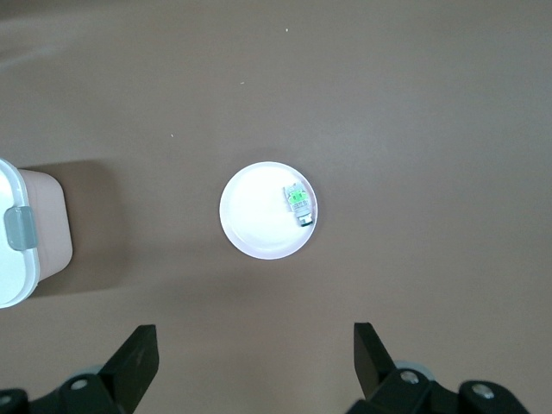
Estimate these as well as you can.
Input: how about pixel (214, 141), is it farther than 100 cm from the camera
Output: nope
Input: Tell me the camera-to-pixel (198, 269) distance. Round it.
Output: 66 cm
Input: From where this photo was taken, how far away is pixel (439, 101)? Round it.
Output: 63 cm
